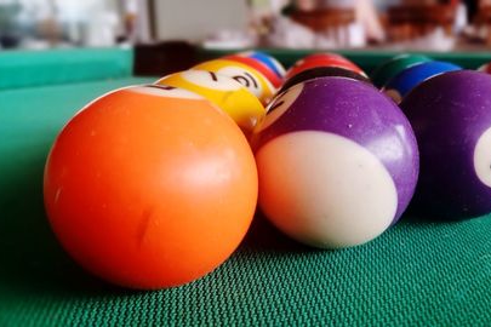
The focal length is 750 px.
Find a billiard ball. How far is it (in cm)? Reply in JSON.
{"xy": [150, 187], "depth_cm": 21.1}
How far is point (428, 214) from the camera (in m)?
0.290
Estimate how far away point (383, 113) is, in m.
0.254
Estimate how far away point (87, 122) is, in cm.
22.0
